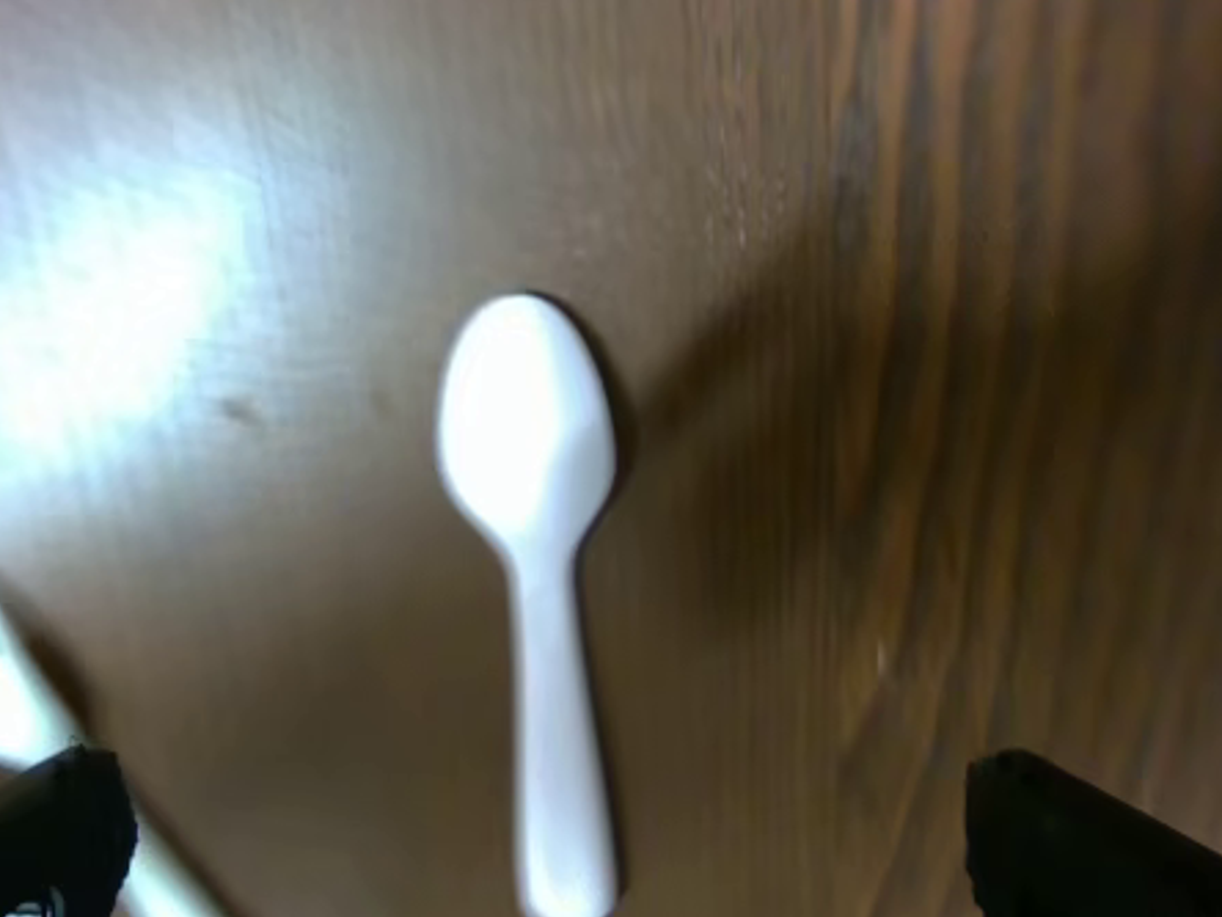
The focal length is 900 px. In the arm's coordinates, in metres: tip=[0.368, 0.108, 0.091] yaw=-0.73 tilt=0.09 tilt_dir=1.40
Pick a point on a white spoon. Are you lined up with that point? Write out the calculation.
White spoon: at (529, 458)
Where the gripper would land: (552, 474)
Error right in the picture ~ -0.005 m
Error up in the picture ~ 0.002 m
Picture right, in the arm's axes = (cos(yaw), sin(yaw)) = (cos(-0.73), sin(-0.73)) = (0.745, -0.667)
Picture up, in the arm's axes = (-sin(yaw), cos(yaw)) = (0.667, 0.745)
Move = error right * picture right + error up * picture up = -0.005 * (0.745, -0.667) + 0.002 * (0.667, 0.745) = (-0.002, 0.005) m
New position = tip + move = (0.368, 0.108) + (-0.002, 0.005) = (0.366, 0.113) m
Length of the move = sqrt((-0.002)**2 + 0.005**2) = 0.005 m
Lined up (within 0.02 m)? 0.005 < 0.02, so yes
